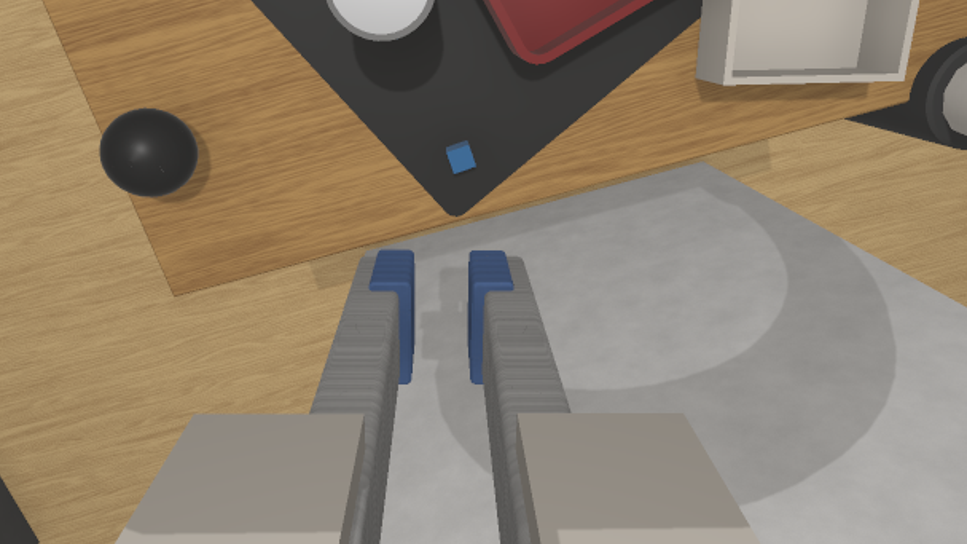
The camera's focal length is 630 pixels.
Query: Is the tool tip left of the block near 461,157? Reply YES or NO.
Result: YES
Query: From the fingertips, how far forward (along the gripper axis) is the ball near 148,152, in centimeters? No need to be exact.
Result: 32 cm
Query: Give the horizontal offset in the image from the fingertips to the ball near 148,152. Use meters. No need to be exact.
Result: left by 0.21 m
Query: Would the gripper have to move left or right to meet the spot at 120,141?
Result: left
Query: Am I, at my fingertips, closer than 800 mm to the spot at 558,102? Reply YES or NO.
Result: YES
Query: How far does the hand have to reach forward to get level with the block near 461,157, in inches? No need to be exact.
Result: 14 in
